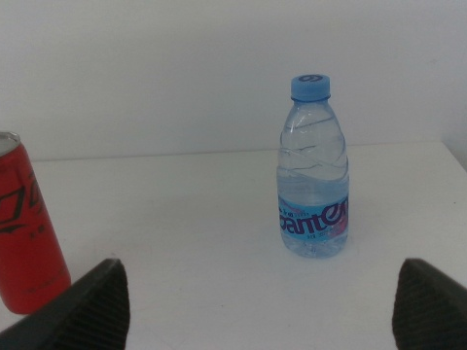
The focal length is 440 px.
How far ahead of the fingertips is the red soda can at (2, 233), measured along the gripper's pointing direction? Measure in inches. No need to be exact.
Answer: 8 in
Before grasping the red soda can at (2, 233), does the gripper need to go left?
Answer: Yep
